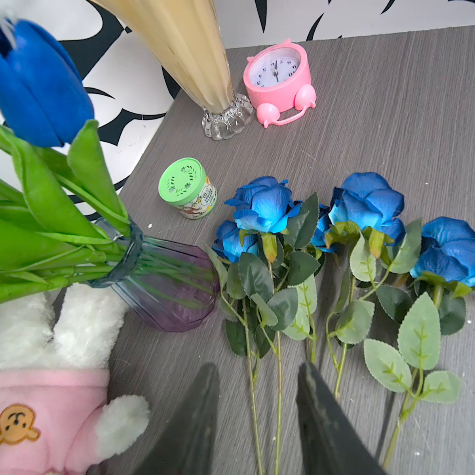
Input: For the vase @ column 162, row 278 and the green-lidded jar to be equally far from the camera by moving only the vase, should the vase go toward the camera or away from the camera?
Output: away from the camera
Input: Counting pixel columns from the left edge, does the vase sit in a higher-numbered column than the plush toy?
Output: yes
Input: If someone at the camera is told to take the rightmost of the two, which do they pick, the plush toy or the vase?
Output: the vase
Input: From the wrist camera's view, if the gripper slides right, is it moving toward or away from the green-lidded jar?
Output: away from
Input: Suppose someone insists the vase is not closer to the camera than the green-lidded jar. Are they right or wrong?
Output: wrong
